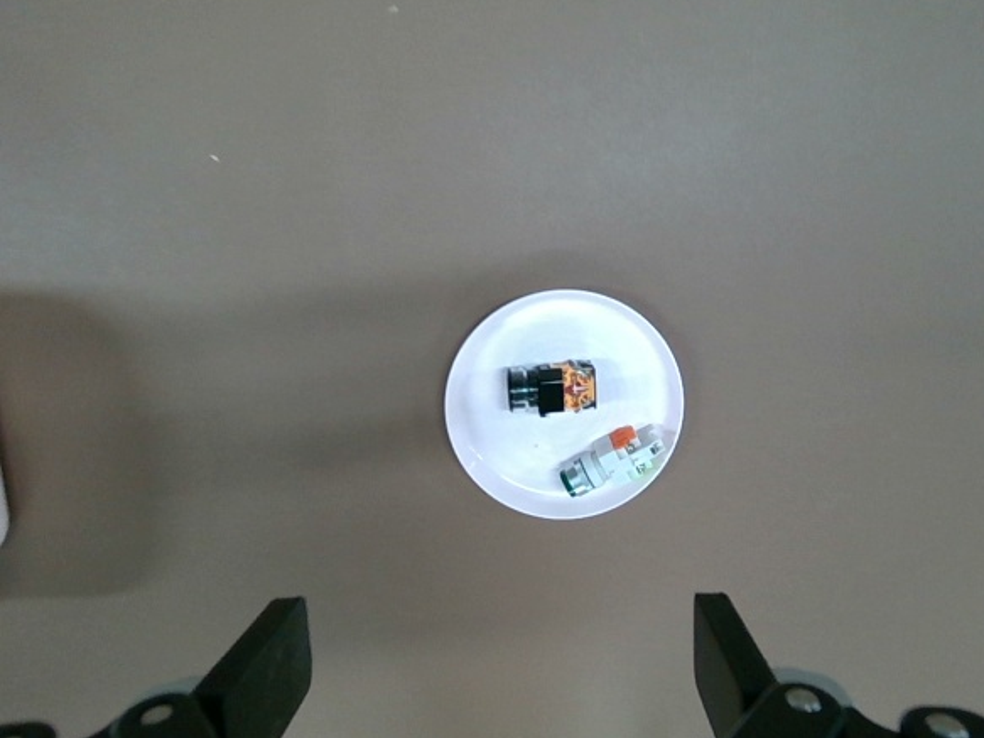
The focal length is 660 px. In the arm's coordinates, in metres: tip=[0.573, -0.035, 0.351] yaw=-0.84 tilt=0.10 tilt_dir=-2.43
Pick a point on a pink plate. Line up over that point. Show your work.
Pink plate: pixel (480, 453)
Where the gripper would land: (526, 347)
Gap right in the image ~ -0.039 m
Gap up in the image ~ -0.085 m
Image right, in the arm's axes = (cos(yaw), sin(yaw)) = (cos(-0.84), sin(-0.84)) = (0.667, -0.745)
Image up, in the arm's axes = (-sin(yaw), cos(yaw)) = (0.745, 0.667)
Move = gap right * image right + gap up * image up = -0.039 * (0.667, -0.745) + (-0.085) * (0.745, 0.667) = (-0.089, -0.028) m
Target = tip + move = (0.573, -0.035) + (-0.089, -0.028) = (0.484, -0.063) m
Distance to move = sqrt((-0.089)**2 + (-0.028)**2) = 0.093 m
Lined up already (within 0.02 m)? 0.093 >= 0.02, so no
